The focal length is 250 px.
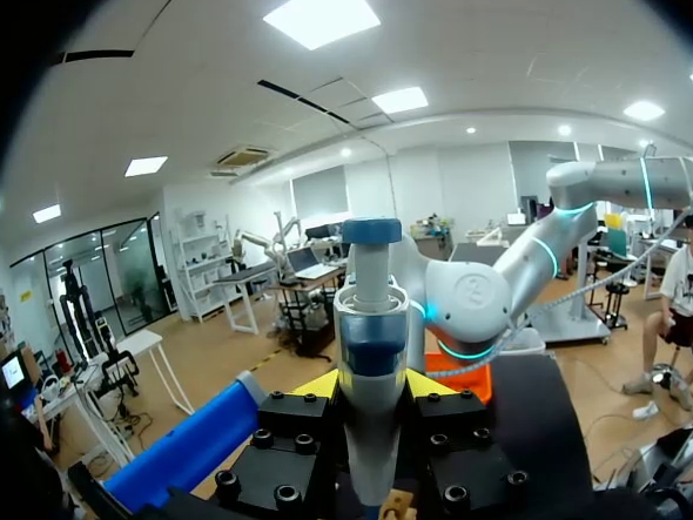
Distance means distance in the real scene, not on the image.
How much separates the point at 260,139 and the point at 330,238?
10.413 feet

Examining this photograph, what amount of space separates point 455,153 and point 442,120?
161.1 centimetres

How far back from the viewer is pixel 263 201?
5876 mm

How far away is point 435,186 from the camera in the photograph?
472.7 centimetres

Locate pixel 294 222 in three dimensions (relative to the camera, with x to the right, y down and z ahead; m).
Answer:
(-0.761, -0.549, 3.553)

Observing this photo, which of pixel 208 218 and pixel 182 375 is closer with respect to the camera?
pixel 182 375

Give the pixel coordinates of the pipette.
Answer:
(370, 325)

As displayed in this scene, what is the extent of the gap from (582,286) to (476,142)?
12.461 ft

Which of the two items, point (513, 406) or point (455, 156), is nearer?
point (513, 406)

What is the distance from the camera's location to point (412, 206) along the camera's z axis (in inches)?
198.00

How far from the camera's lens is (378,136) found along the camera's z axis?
390.2 cm

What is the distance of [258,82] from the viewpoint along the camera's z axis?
175.7cm

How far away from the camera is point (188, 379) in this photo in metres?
2.02

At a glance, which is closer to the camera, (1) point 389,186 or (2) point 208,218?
(2) point 208,218

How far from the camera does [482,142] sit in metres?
4.14

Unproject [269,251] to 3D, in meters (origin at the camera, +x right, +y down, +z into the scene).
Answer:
(-0.889, -0.102, 2.792)

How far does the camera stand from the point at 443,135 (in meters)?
3.93

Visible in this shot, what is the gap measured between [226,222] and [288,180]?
222.6cm
